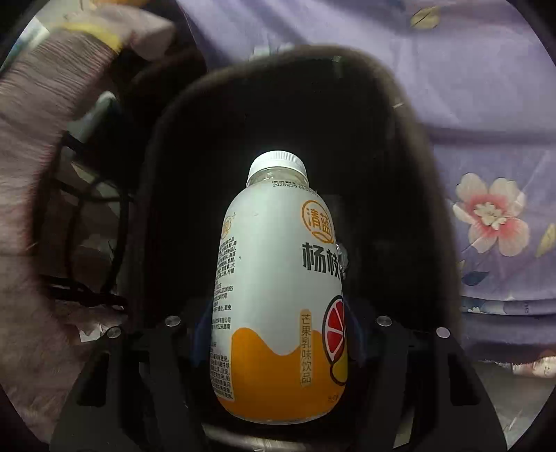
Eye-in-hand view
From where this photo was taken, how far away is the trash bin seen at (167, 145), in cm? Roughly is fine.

17

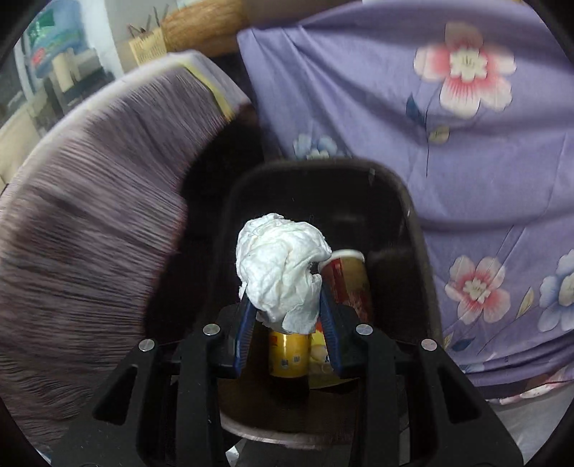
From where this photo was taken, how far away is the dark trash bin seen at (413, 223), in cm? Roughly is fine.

19

